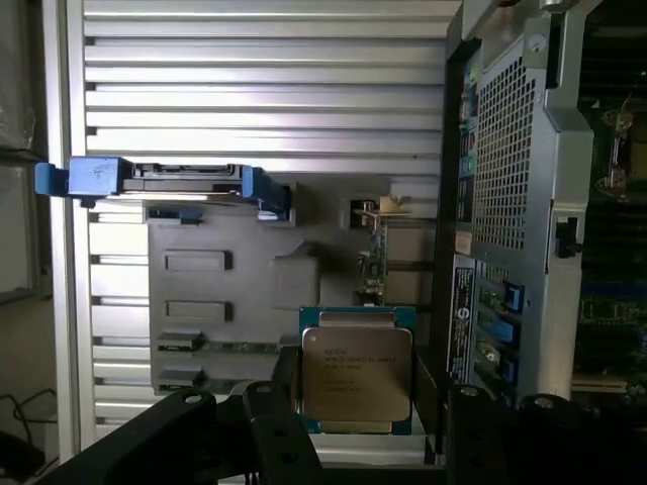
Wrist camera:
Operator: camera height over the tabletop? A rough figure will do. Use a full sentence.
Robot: The lens's height over the tabletop is 36 centimetres.
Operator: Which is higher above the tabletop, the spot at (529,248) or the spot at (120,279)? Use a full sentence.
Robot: The one that's higher is the spot at (529,248).
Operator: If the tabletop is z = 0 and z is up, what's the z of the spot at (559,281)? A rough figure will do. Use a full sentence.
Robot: Relative to the tabletop, the height of the spot at (559,281) is 16 centimetres.
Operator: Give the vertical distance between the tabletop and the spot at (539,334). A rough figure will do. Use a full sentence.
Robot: Relative to the tabletop, the height of the spot at (539,334) is 15 centimetres.
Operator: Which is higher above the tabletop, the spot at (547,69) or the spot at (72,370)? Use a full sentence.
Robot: The one that's higher is the spot at (547,69).
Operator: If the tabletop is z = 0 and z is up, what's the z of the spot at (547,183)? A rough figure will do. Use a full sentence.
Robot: Measured up from the tabletop, the spot at (547,183) is at 15 centimetres.
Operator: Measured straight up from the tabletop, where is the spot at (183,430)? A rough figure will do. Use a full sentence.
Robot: Measured up from the tabletop, the spot at (183,430) is at 27 centimetres.
